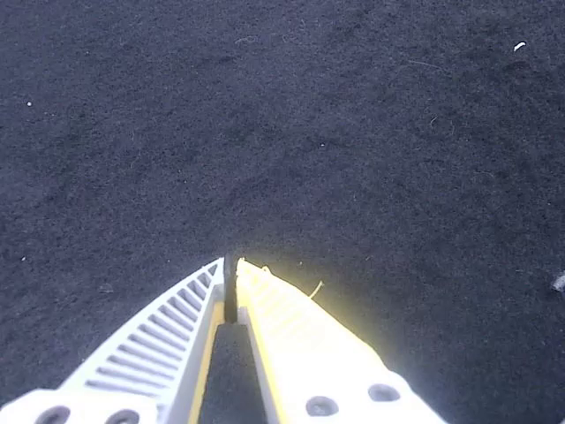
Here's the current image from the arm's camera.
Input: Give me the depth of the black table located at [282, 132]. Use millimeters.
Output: 187 mm
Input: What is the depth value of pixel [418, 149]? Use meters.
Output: 0.182 m
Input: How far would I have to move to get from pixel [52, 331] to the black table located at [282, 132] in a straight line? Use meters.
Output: 0.126 m
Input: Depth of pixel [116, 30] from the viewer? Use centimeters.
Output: 21.0 cm
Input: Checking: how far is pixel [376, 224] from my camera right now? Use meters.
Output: 0.169 m
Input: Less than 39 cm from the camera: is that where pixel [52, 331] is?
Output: yep
